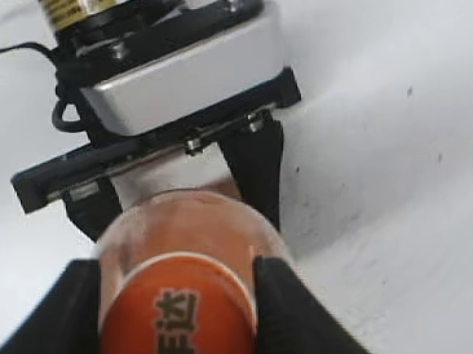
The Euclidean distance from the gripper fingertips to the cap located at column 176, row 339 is 1.2 cm.
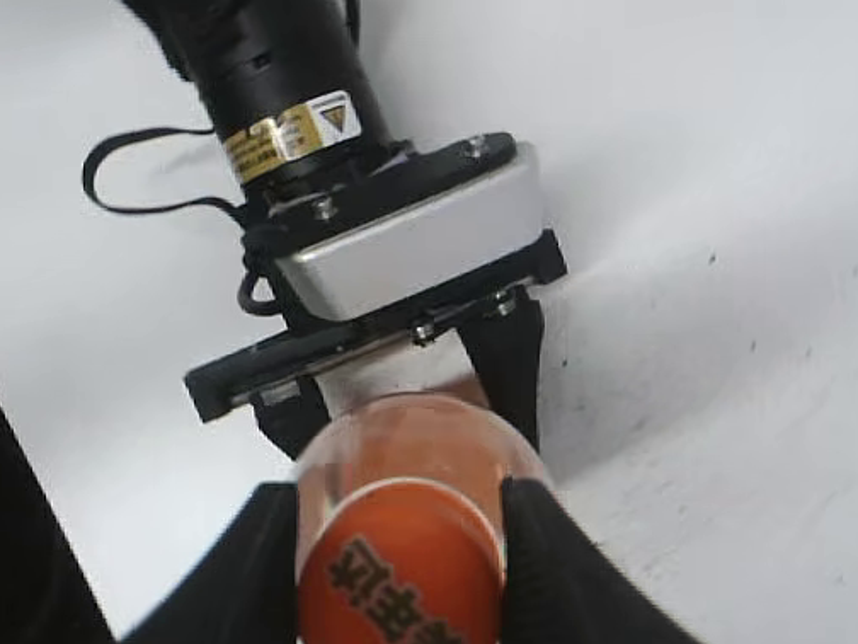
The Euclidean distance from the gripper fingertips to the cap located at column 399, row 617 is 1.5 cm.
